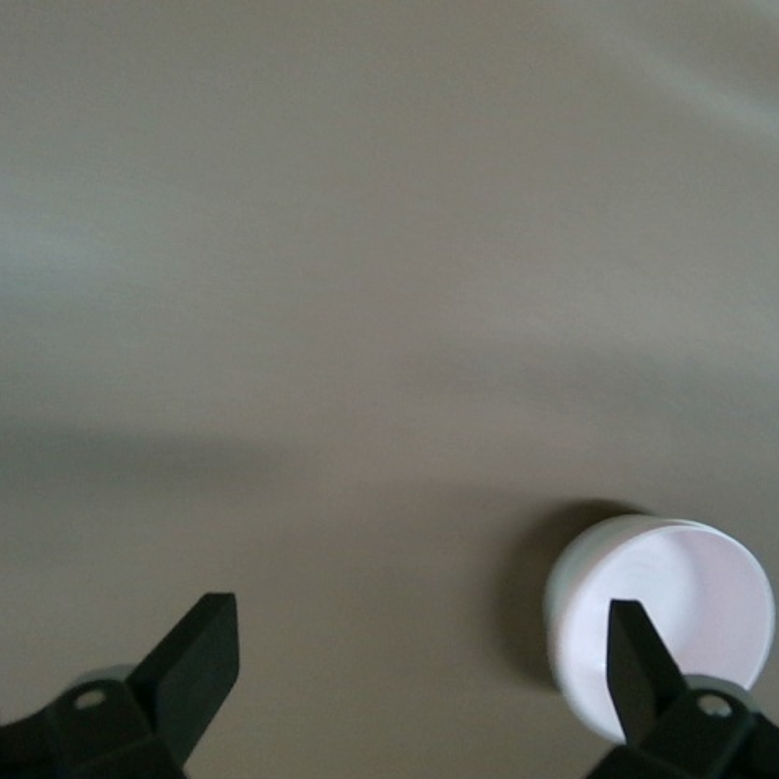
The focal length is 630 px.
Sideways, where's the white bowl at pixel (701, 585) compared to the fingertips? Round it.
6 in right
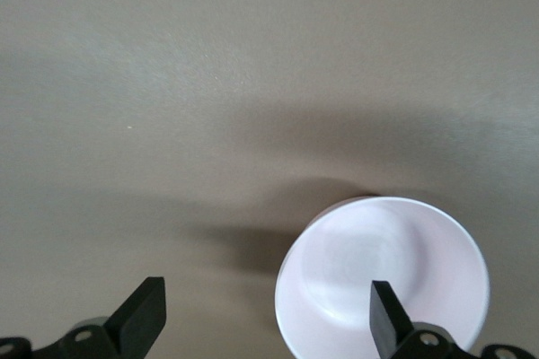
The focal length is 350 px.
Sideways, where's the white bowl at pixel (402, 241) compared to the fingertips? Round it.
3 in right
